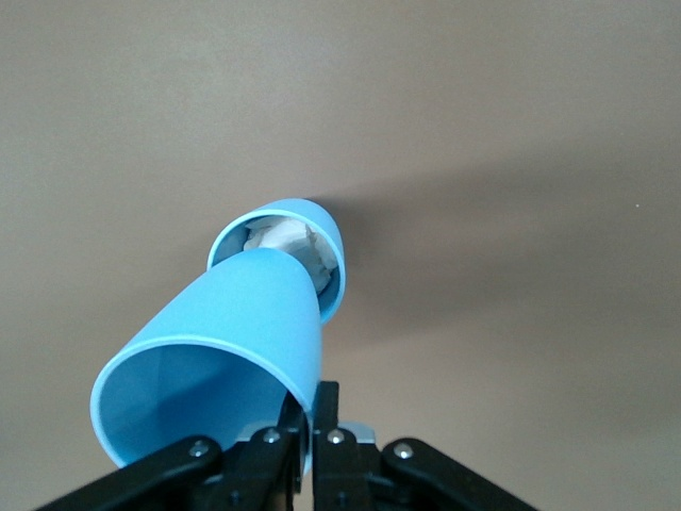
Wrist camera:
- The spot at [464, 193] is how far from the camera?
- about 31.7 cm
- Is the spot at [319, 413] located more distant from the camera compared to the standing cup located at [325, 240]?
- no
- Compare the depth of the spot at [112, 427] and the spot at [269, 95]. Which is farther?
- the spot at [269, 95]
- Need depth of the spot at [476, 396] from the camera.
- about 37.1 cm
